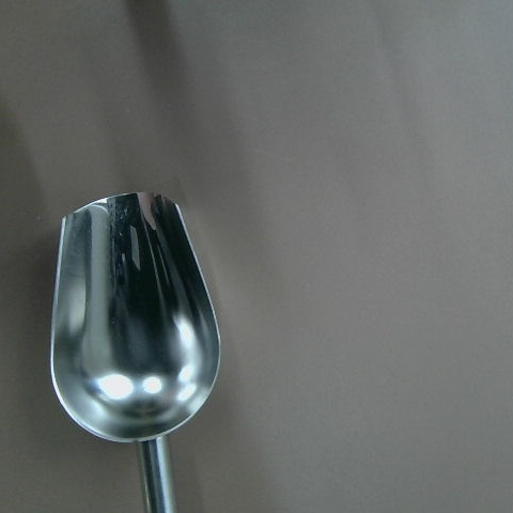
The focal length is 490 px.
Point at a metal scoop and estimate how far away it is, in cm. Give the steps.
Pixel: (135, 336)
Edge pixels: (51, 352), (219, 352)
Span in pixels = 219 - 51 = 168 px
Real span ≈ 9.7 cm
Depth = focal length * real span / span in pixels = 490 * 9.7 / 168 = 28.3 cm
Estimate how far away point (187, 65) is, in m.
0.320
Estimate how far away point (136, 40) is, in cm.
31.7
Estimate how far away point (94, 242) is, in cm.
30.6
